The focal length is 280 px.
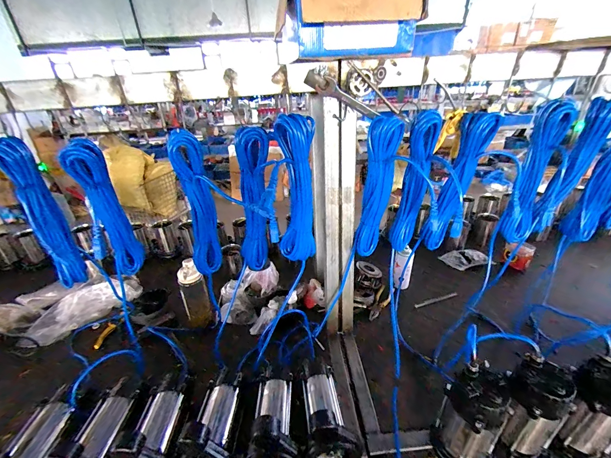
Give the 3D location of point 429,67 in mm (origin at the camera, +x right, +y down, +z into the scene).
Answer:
(262, -340, 594)

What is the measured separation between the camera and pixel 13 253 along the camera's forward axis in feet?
4.219

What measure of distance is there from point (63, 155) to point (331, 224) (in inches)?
22.91

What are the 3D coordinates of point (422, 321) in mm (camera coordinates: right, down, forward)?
(417, 329, 1004)

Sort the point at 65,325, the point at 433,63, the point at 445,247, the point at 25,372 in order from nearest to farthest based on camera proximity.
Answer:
1. the point at 433,63
2. the point at 25,372
3. the point at 65,325
4. the point at 445,247

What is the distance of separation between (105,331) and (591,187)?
1492mm

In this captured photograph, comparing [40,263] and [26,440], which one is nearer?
[26,440]

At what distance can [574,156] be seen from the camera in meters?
0.657

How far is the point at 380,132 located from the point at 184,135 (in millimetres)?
396

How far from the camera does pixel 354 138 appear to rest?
65.1 centimetres

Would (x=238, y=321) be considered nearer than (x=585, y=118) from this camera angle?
No

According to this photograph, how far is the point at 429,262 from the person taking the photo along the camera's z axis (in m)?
1.082

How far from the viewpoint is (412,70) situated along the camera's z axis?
1.951 ft

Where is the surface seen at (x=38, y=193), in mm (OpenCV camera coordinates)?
(-587, -79, 623)

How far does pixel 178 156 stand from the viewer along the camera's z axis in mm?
579

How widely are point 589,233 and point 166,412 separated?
3.865 ft

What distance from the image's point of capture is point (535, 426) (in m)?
0.563

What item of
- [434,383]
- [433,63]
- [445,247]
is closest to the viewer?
[433,63]

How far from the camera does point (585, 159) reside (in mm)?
649

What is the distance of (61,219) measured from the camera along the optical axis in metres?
0.677

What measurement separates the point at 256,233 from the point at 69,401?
1.956 feet

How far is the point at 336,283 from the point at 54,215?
717 mm
